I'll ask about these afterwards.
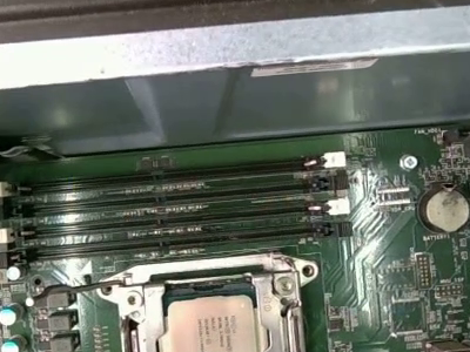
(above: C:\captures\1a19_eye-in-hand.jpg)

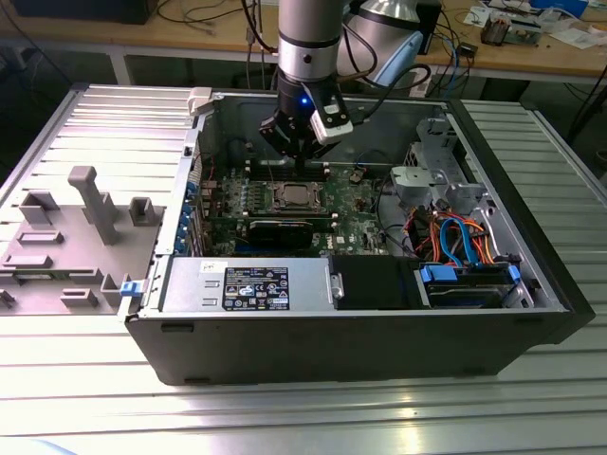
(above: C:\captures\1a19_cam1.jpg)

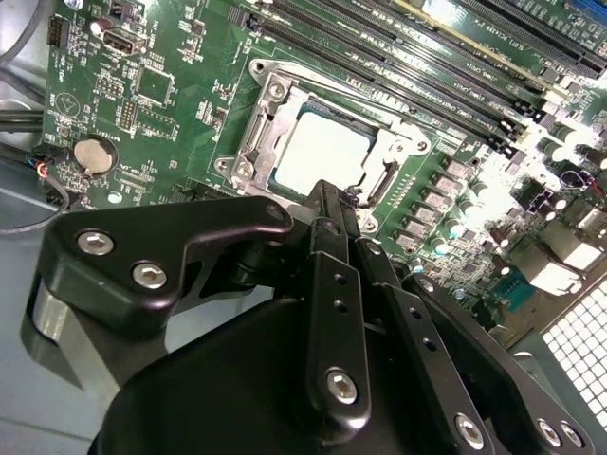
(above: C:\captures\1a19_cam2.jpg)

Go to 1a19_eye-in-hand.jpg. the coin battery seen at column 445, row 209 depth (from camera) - 21.3 centimetres
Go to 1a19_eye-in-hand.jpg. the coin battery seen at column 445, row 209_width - 2.3 centimetres
